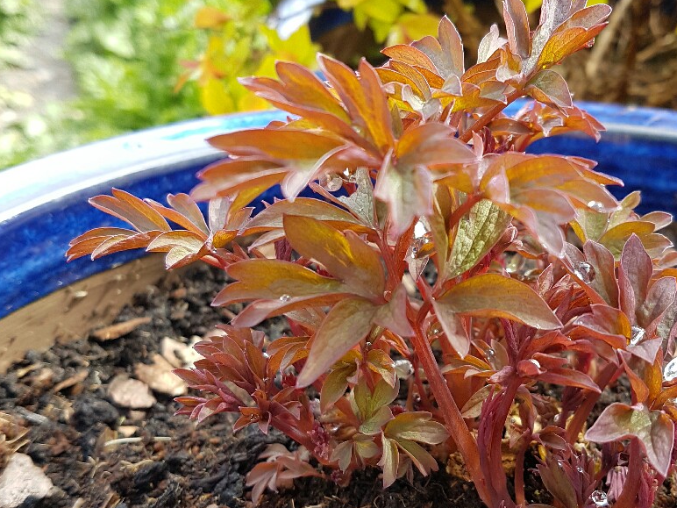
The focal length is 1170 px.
Question: From where this photo was taken, how far away is the reddish-bronze young leaf at (338, 254)? Answer in millimetres.
Answer: ~279mm

Question: How far into the scene is the red plant stem at (452, 418), counting from the camera? Answer in millimetres.
Answer: ~315mm

Question: Report the point-to-point distance between the reddish-bronze young leaf at (338, 254) and the point at (113, 276). Answer in millimetres.
Answer: ~198mm

Question: Who is nearer to the camera, the point at (75, 372) or the point at (224, 69)?
Answer: the point at (75, 372)

Question: Need depth of the point at (113, 276) from the camera. Answer in millimetres.
Answer: ~449mm

Question: how far away is the point at (670, 149) from the camera in this shot
Answer in millimetres.
Answer: ~488mm

